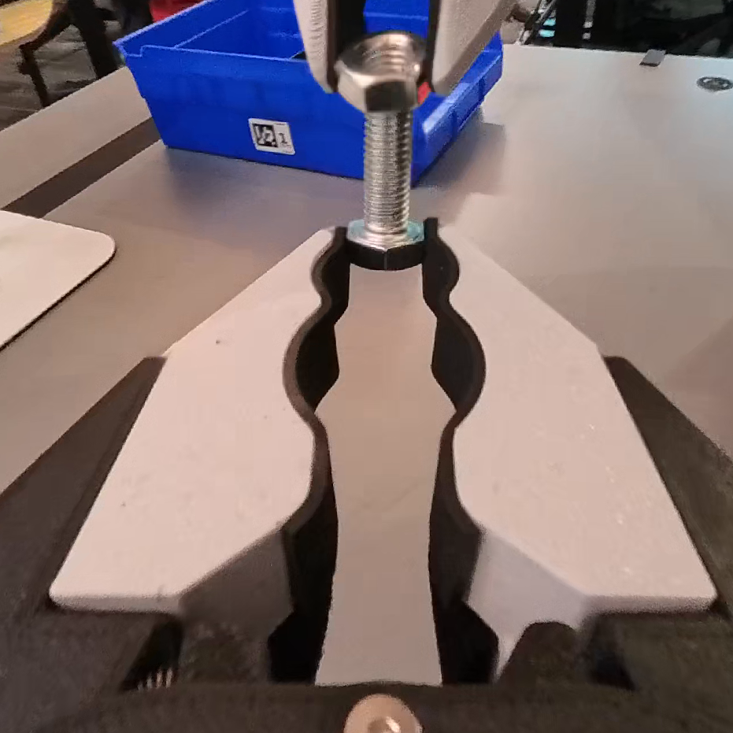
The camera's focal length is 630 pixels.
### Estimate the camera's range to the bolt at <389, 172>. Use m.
0.121 m

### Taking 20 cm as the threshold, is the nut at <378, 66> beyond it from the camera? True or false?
False

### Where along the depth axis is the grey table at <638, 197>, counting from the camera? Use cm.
47.9 cm

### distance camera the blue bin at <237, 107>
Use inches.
20.8 in

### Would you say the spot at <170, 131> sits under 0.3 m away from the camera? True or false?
False

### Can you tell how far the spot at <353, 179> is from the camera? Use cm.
53.4 cm

